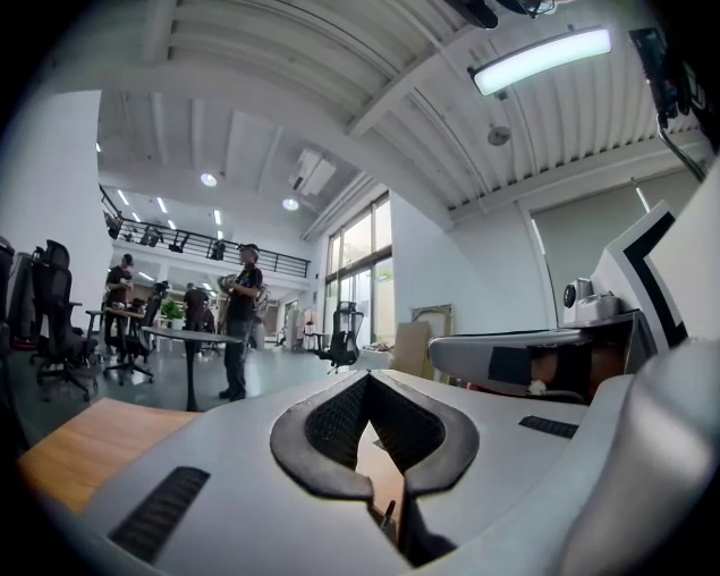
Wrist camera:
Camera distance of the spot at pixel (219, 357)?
The depth is 117.1 in.
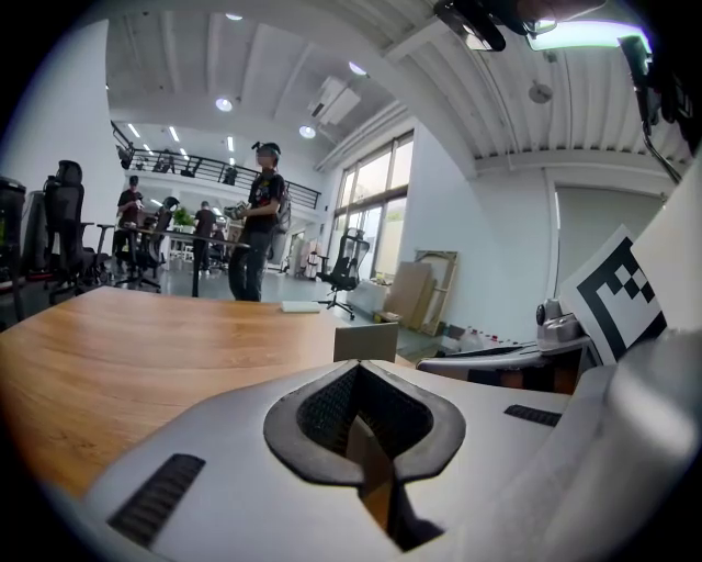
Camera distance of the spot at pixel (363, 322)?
The depth is 89.1 in.
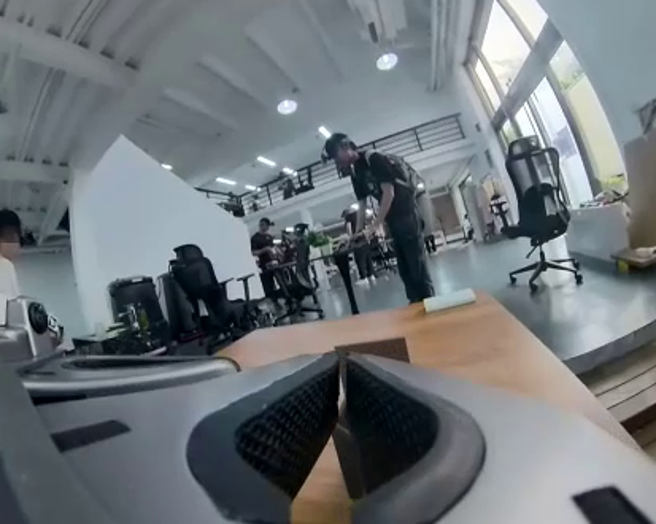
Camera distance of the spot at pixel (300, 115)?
The depth is 243.8 in.
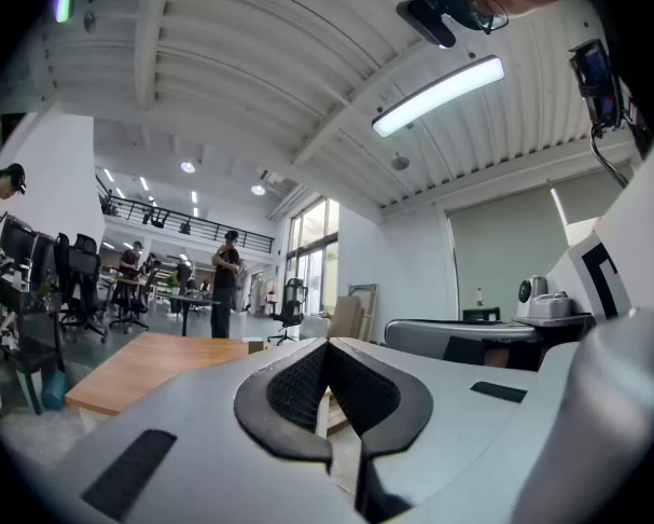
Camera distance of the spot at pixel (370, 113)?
The depth is 49.2 in.
